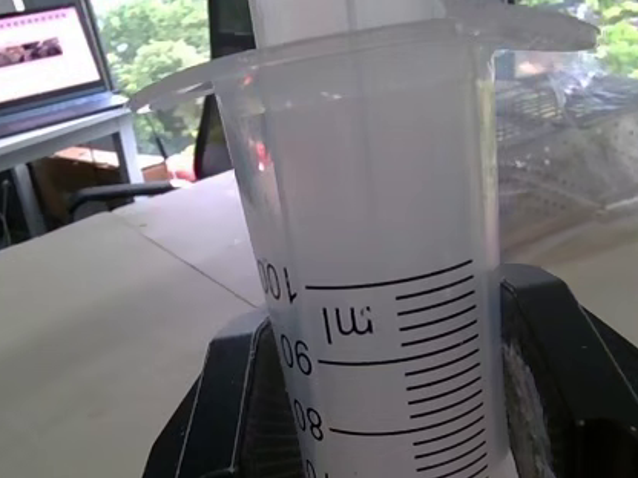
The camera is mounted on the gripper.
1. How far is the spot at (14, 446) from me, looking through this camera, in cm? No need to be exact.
28
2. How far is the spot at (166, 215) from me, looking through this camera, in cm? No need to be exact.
58
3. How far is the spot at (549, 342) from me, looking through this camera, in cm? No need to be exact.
7
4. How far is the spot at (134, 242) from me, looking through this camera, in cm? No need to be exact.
52
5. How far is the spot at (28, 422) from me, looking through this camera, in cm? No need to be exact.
30
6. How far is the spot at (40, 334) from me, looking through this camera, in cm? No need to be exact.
38
